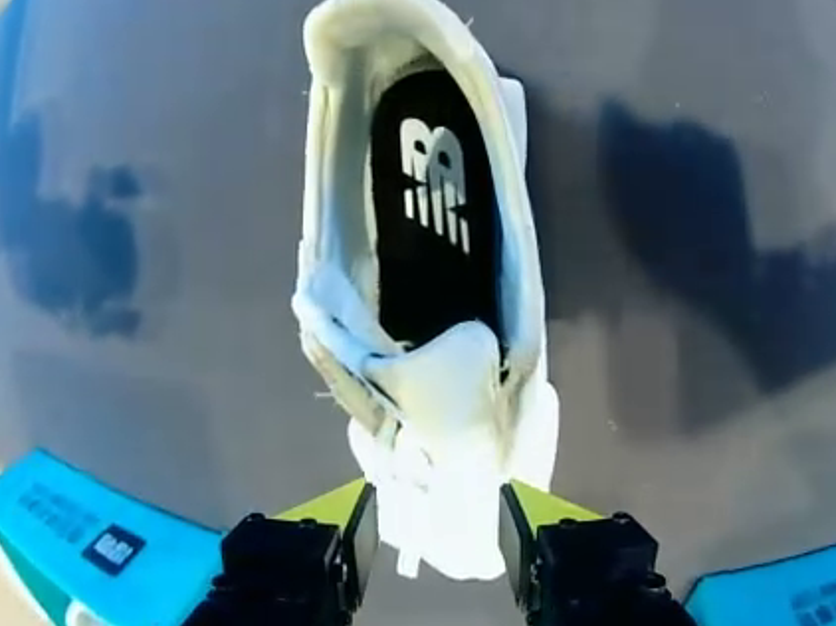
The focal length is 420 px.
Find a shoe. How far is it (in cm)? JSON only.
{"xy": [418, 292], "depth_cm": 19.1}
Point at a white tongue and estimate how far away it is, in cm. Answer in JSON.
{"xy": [440, 383], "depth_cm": 14.0}
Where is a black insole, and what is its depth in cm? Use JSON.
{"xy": [428, 155], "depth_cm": 16.9}
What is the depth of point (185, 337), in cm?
25.9
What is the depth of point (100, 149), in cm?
23.1
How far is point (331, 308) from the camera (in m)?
0.138
